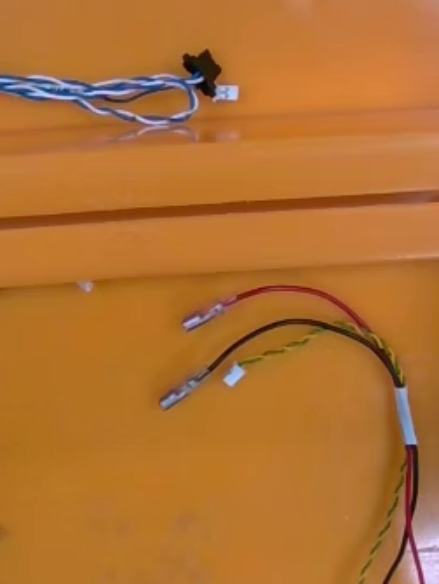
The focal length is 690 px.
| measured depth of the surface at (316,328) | 10 inches |
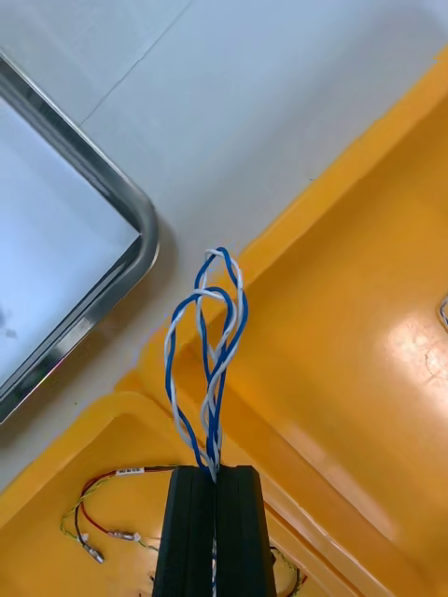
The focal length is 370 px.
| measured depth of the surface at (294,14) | 10 inches |
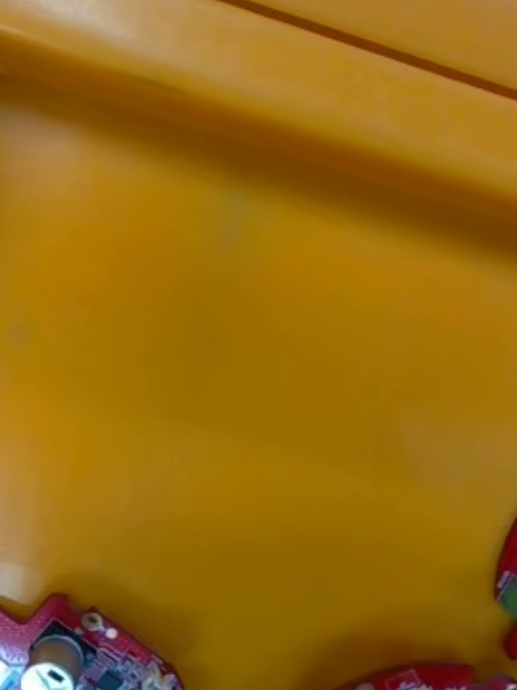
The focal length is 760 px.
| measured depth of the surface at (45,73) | 7 inches |
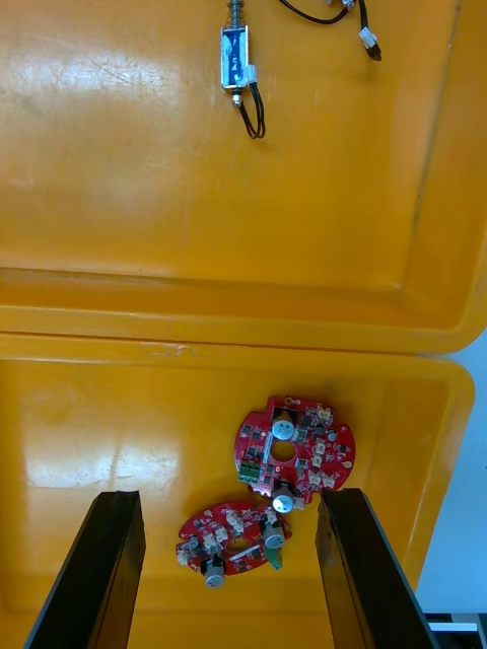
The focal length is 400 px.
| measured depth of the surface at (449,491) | 13 inches |
